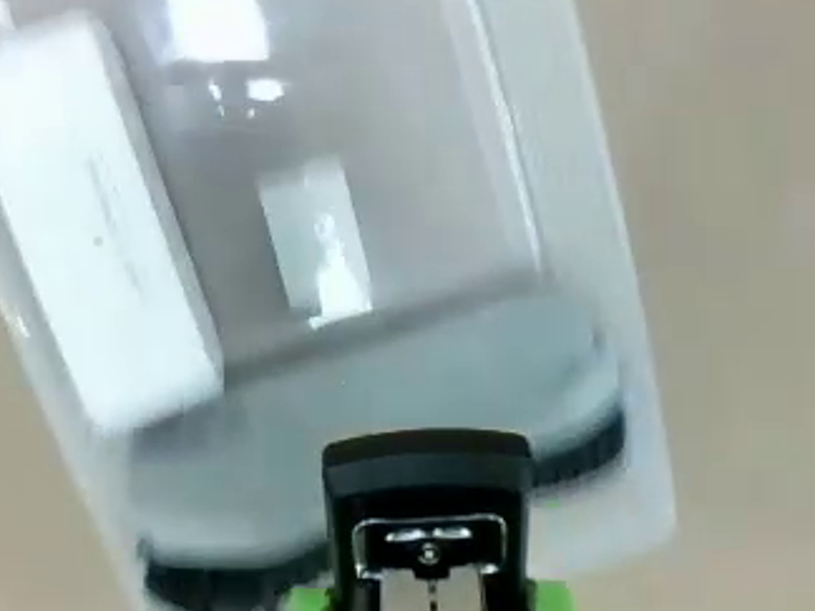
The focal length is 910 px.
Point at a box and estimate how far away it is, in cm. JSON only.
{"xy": [86, 207], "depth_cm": 27.8}
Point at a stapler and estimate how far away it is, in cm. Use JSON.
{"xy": [428, 501], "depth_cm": 14.0}
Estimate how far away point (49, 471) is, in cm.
38.1
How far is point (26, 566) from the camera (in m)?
0.394
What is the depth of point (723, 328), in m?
0.411
